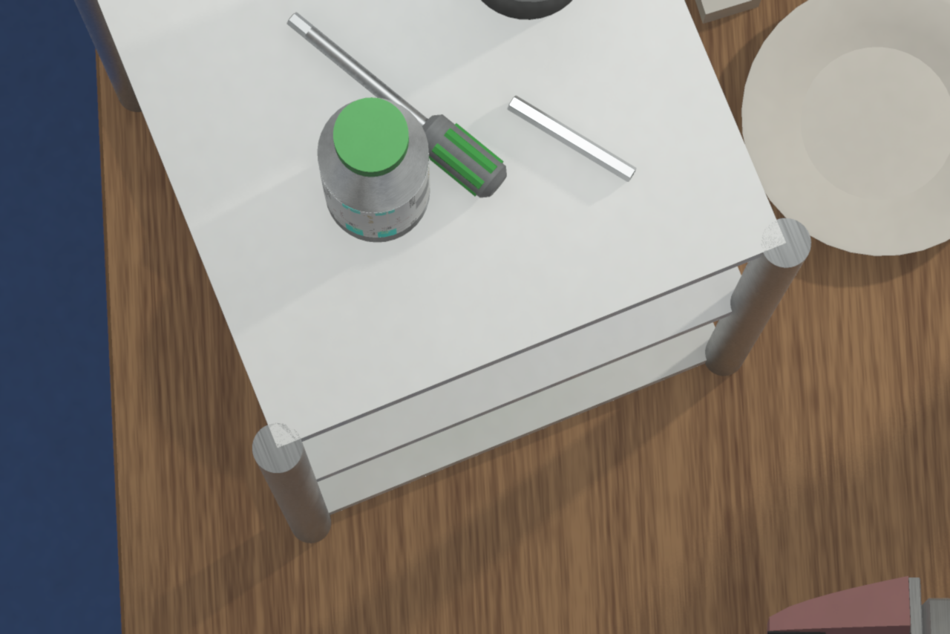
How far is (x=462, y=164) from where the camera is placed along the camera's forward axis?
1.763 m

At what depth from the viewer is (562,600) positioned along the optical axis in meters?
2.171

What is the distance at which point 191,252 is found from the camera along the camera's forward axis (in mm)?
2194

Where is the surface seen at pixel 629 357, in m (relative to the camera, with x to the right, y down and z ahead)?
(0.081, 0.021, 2.172)

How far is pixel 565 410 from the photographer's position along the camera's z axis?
7.114ft

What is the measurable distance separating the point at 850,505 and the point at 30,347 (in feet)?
2.880

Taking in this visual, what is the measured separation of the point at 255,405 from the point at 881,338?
0.333m

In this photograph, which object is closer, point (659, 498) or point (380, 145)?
point (380, 145)

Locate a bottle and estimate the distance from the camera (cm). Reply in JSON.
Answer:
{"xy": [375, 169], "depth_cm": 163.8}

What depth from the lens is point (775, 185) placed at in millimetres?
2181

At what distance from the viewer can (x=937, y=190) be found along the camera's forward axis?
2.192 meters

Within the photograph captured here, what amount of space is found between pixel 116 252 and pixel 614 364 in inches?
10.68

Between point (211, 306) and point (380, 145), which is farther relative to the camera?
point (211, 306)

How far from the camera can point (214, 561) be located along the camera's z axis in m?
2.173

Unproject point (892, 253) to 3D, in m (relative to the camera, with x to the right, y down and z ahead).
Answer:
(0.220, -0.033, 2.174)

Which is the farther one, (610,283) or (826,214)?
(826,214)

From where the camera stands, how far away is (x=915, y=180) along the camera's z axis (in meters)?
2.196

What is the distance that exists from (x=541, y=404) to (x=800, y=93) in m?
0.218
